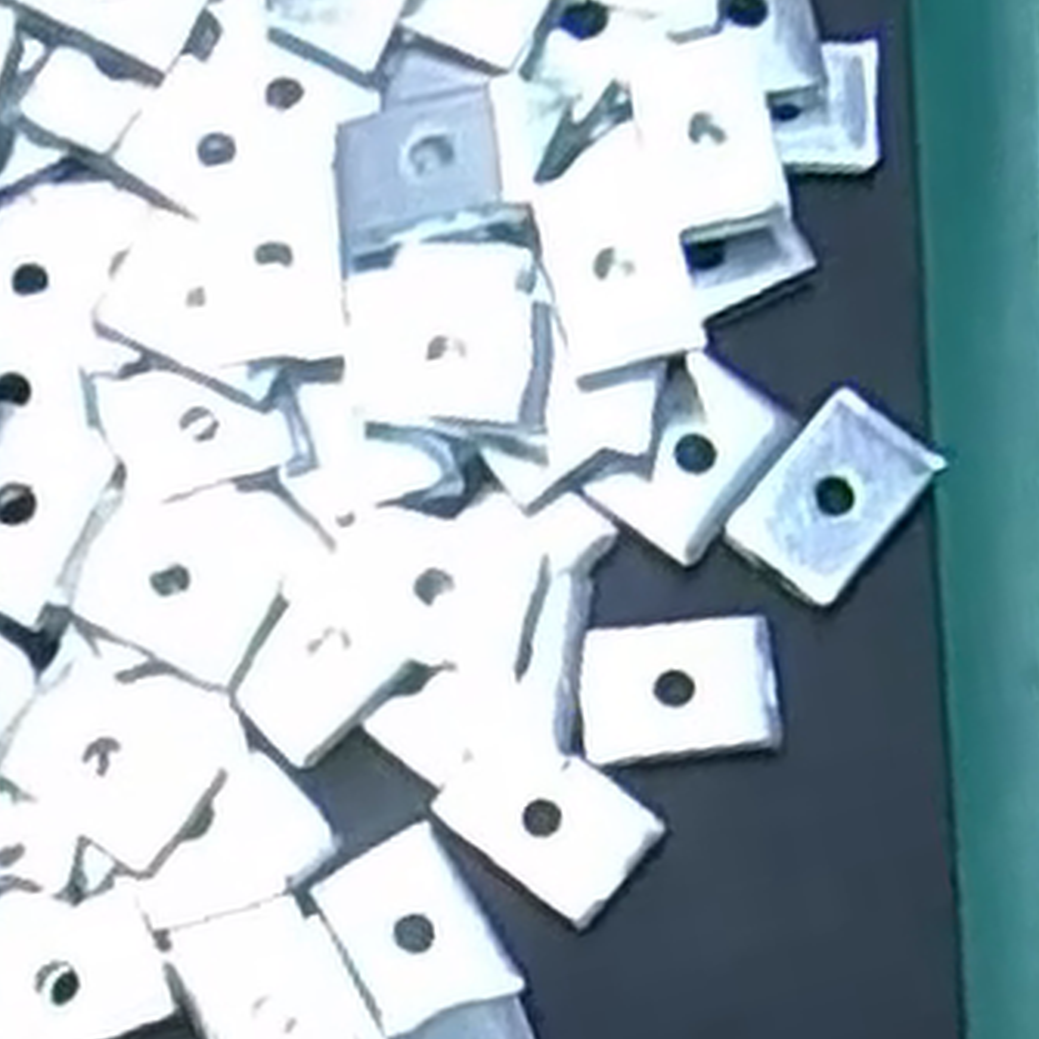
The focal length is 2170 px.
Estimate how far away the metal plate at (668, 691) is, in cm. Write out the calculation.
Opposite edges: (578, 700), (777, 681)
Real size ≈ 2.8 cm
Size in pixels = √((777 − 578)² + (700 − 681)²) = 200 px
Distance from the camera = focal length × real size ÷ size in pixels = 2170 × 2.8 ÷ 200 = 30.4 cm
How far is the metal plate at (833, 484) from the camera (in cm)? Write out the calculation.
Opposite edges: (896, 423), (772, 574)
Real size ≈ 2.8 cm
Size in pixels = √((896 − 772)² + (574 − 423)²) = 195 px
Distance from the camera = focal length × real size ÷ size in pixels = 2170 × 2.8 ÷ 195 = 31.2 cm
